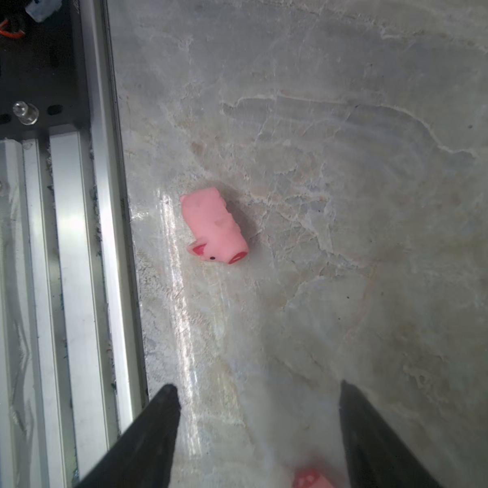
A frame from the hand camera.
1. Please report the left/right offset of the small pink plastic pig from the gripper.
1.9 cm left.
2. Along the line the hand is pointing, how far ahead of the fingertips does the small pink plastic pig lie?
7.3 cm.
